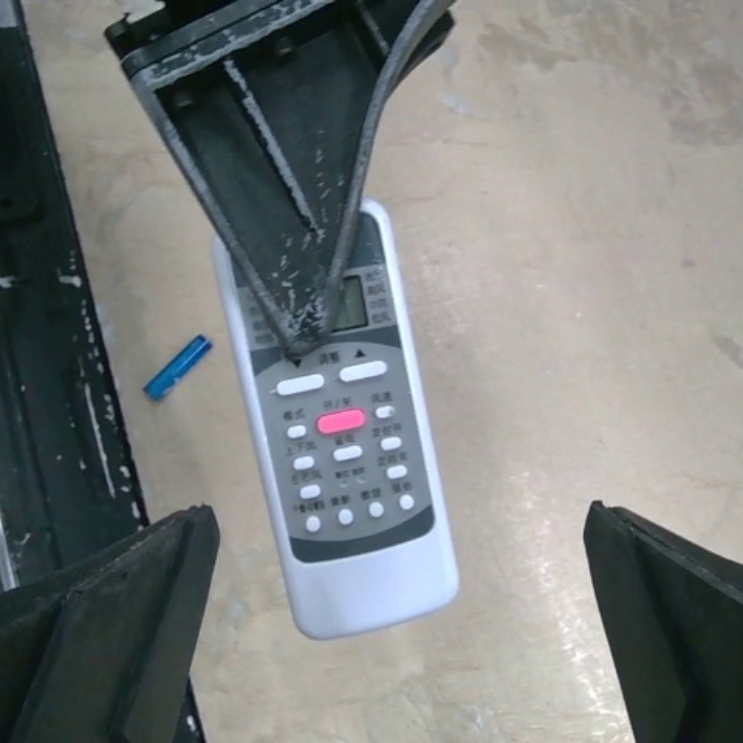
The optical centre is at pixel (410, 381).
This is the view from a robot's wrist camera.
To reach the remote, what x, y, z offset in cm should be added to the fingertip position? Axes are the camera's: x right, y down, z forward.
[-1.5, -0.1, 5.5]
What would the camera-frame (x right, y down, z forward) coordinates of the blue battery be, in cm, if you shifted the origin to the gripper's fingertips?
[-12.2, -3.3, 20.9]
